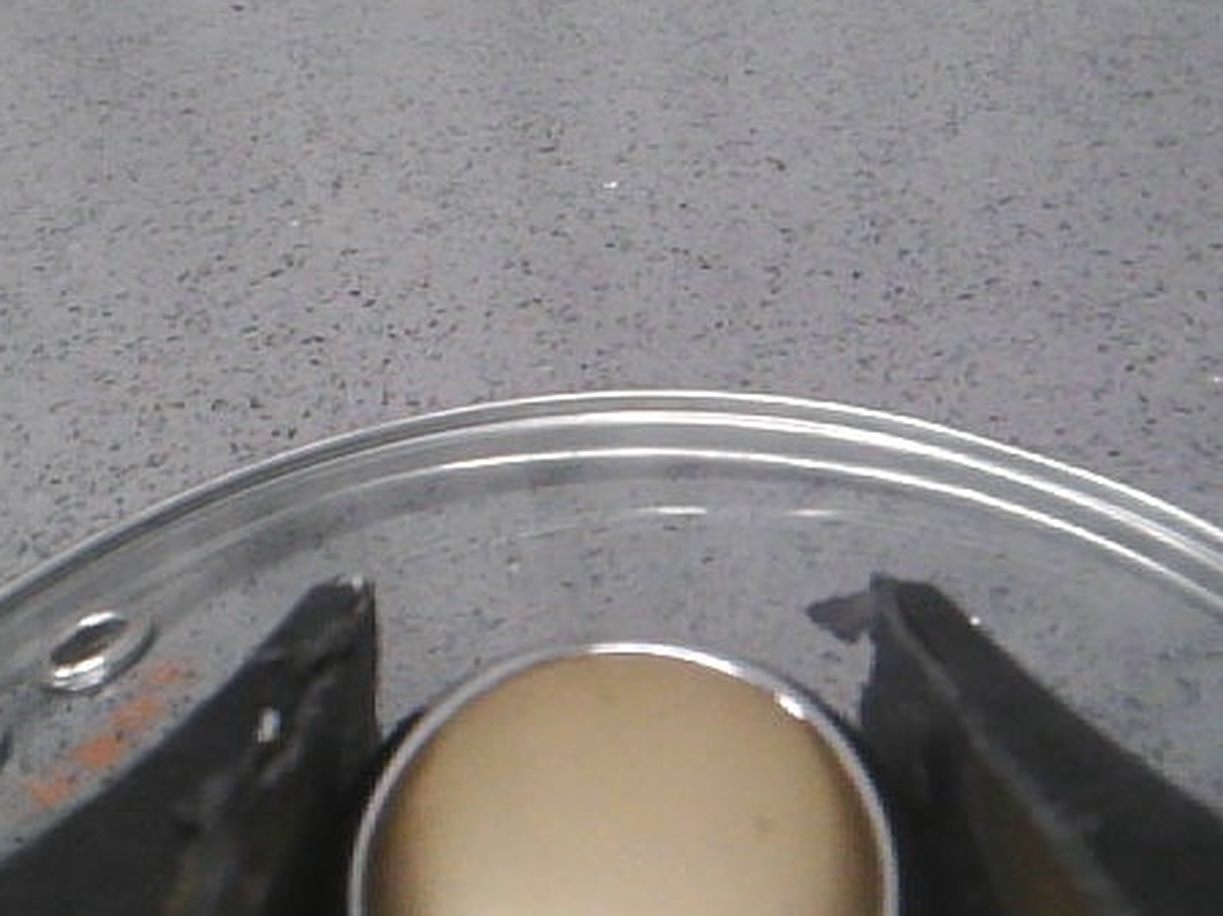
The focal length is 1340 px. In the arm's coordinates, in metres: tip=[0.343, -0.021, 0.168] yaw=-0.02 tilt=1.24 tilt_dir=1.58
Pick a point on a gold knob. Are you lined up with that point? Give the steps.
Gold knob: pixel (629, 868)
Going straight down, the gripper lands at: (616, 748)
Offset right in the picture: about 0.001 m
Offset up in the picture: about -0.019 m
Picture right, in the arm's axes = (cos(yaw), sin(yaw)) = (cos(-0.02), sin(-0.02)) = (1.000, -0.020)
Picture up, in the arm's axes = (-sin(yaw), cos(yaw)) = (0.020, 1.000)
Move = offset right * picture right + offset up * picture up = 0.001 * (1.000, -0.020) + (-0.019) * (0.020, 1.000) = (0.001, -0.019) m
Goal = tip + move = (0.343, -0.021) + (0.001, -0.019) = (0.344, -0.040) m
Length of the move = sqrt(0.001^2 + (-0.019)^2) = 0.019 m
Lined up (within 0.02 m)? 0.019 < 0.02, so yes
